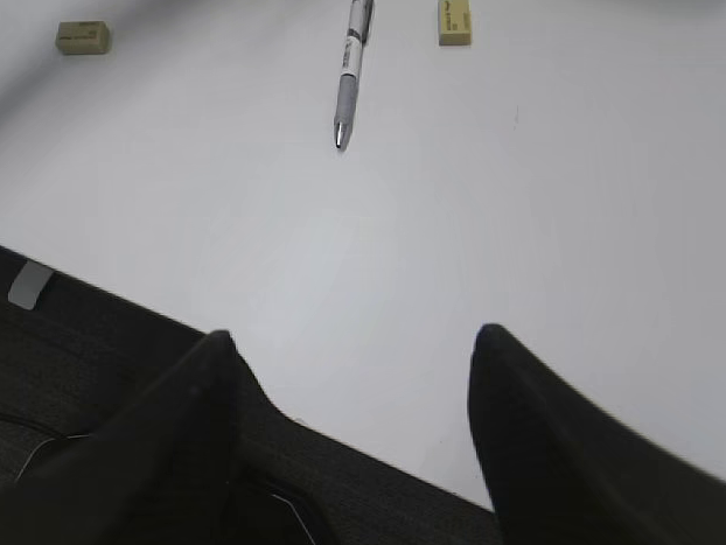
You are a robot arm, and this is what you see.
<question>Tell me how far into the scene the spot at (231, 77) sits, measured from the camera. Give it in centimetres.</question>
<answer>Approximately 40.1 centimetres</answer>
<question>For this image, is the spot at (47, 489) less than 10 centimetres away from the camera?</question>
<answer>Yep</answer>
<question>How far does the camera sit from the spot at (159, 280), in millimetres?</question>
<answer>Approximately 352 millimetres</answer>
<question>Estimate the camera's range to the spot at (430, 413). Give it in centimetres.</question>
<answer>Approximately 31.8 centimetres</answer>
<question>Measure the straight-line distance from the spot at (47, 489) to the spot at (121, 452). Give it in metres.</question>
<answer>Approximately 0.010 metres</answer>
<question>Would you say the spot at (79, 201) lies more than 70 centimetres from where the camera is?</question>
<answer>Nope</answer>
